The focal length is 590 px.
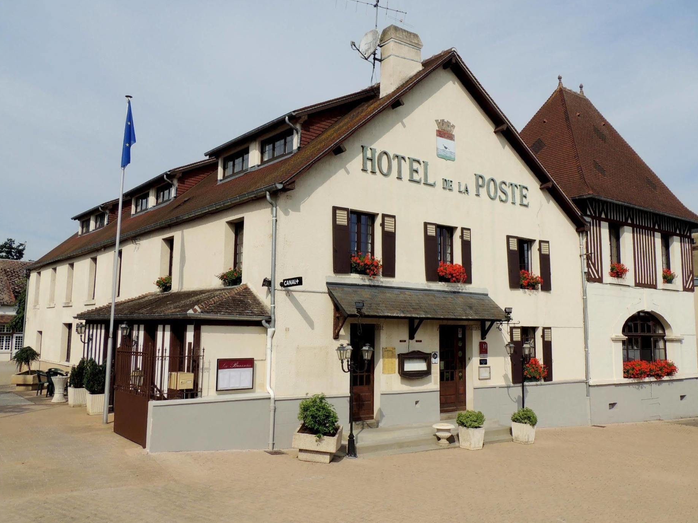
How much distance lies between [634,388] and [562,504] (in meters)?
12.0

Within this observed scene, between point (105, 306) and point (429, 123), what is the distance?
12436mm

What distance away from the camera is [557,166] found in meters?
21.4

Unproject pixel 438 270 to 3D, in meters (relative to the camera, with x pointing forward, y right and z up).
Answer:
(15.68, 2.37, -0.24)

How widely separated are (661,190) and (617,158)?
2.23m

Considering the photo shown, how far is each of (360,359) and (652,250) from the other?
1297 centimetres

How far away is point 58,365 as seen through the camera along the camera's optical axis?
2502cm

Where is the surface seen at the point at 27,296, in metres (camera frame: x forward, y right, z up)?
(32.62, -17.58, -1.89)

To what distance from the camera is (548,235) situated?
737 inches

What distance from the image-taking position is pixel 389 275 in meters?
14.7

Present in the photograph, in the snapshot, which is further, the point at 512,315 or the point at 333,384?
the point at 512,315

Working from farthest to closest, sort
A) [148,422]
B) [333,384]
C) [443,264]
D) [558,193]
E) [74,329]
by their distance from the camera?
[74,329] > [558,193] > [443,264] > [333,384] > [148,422]

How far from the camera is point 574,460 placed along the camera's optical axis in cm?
1305

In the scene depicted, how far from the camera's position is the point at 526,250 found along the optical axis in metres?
18.5

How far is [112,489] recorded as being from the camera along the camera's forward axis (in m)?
9.22

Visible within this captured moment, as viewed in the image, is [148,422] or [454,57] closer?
[148,422]

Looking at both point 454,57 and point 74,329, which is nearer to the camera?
point 454,57

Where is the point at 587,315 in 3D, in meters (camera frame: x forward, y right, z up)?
(19.09, 7.68, -1.75)

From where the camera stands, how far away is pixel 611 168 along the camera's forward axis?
853 inches

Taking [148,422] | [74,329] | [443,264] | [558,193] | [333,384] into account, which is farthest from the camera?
[74,329]

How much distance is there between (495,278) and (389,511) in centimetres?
953

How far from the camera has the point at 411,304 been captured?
14.2 meters

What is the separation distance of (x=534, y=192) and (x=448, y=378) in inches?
260
